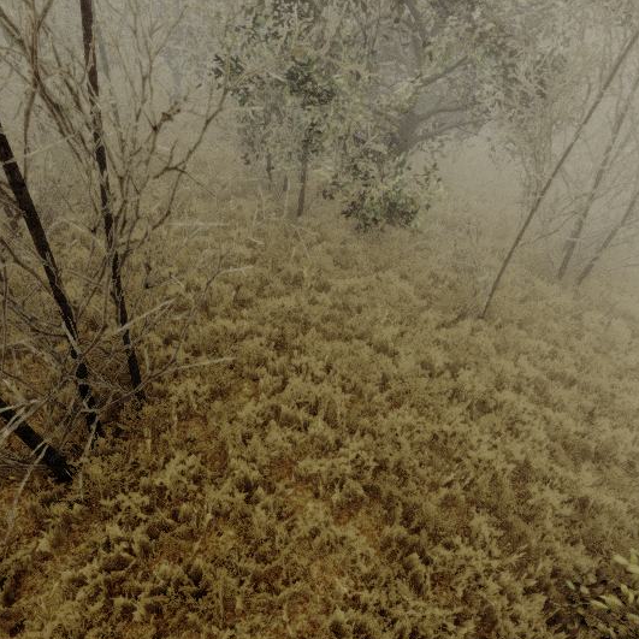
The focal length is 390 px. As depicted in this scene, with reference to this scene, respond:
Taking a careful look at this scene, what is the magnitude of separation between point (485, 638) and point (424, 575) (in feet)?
2.63

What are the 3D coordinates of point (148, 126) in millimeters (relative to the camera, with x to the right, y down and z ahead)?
(-6982, -7918, 16415)

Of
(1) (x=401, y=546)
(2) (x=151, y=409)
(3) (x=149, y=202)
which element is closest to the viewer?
(1) (x=401, y=546)

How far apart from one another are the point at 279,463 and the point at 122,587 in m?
2.10

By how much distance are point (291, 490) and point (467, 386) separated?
11.0 ft

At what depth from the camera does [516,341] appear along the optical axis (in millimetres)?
7860

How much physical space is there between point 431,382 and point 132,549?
4.58 metres

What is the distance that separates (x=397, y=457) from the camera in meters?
5.30

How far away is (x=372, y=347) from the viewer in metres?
6.95

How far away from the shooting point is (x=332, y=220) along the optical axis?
11711 millimetres

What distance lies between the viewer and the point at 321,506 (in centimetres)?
491

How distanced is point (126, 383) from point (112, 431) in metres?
0.97

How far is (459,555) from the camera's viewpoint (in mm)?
4090

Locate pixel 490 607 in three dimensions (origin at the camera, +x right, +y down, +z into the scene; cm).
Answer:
(188, 316, 408)

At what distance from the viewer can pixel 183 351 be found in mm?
6118

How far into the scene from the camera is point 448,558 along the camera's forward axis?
4153 millimetres

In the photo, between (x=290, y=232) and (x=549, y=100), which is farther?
(x=290, y=232)

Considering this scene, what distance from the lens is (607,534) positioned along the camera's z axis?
4.66 metres

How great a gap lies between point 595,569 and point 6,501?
22.7 ft

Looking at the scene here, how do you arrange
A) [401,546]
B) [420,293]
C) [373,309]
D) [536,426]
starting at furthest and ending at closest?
1. [420,293]
2. [373,309]
3. [536,426]
4. [401,546]

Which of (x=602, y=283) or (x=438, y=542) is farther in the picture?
(x=602, y=283)

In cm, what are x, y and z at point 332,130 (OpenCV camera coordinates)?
(25, -329, 675)

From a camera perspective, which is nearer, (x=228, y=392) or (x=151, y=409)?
(x=151, y=409)
